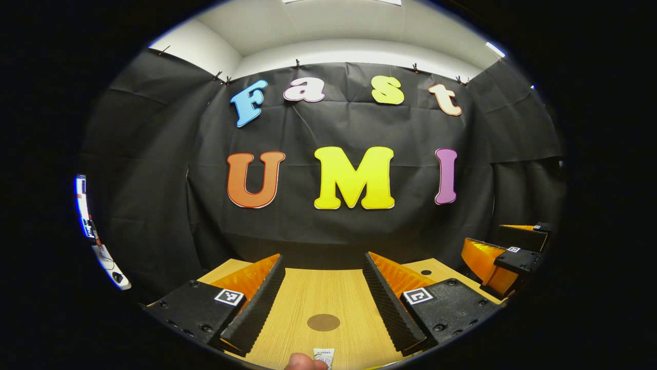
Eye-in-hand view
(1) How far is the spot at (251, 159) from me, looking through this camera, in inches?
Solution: Roughly 26.2 inches.
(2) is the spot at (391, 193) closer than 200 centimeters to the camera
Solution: Yes.
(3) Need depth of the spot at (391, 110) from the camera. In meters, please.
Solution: Roughly 0.693 meters.
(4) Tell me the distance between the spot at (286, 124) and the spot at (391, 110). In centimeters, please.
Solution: Roughly 52.3 centimeters.
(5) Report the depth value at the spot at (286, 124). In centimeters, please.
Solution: Roughly 67.8 centimeters.
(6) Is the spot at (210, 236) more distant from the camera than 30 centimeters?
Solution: Yes.
